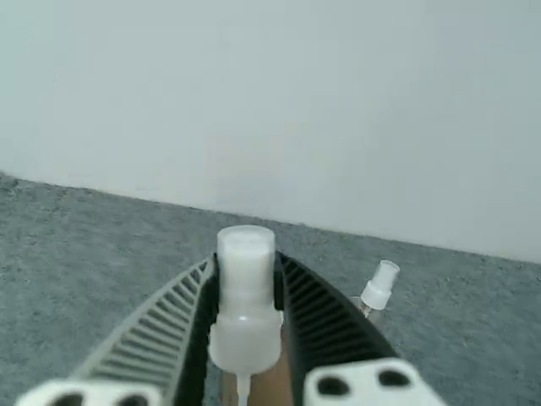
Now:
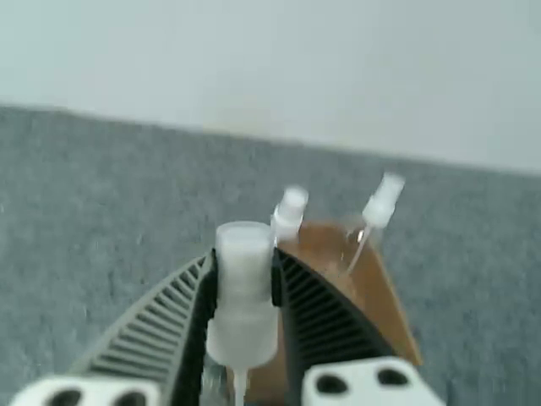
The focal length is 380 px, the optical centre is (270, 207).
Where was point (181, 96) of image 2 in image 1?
[197, 179]
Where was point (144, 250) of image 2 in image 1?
hidden
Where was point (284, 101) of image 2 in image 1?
[290, 186]
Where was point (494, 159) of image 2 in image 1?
[490, 246]
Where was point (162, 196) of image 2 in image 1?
[173, 271]
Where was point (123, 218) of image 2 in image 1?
[136, 291]
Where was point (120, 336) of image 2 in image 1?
on the gripper
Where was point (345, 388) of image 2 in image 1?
on the gripper
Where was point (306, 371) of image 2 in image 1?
on the gripper
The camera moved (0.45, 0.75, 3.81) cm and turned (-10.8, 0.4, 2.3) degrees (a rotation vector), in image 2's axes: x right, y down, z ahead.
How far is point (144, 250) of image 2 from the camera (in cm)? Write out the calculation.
In image 1: hidden, so can't triangulate
Depth ≈ 43.5 cm
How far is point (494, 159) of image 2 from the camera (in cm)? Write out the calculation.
In image 1: (490, 246)
Lens distortion: small
With the camera's turn undone = (490, 246) rotated by (10.8, -0.4, -2.3) degrees = (487, 165)
Shift in x = 487 - 494 = -7 px, too small to triangulate
Depth ≈ 75.9 cm
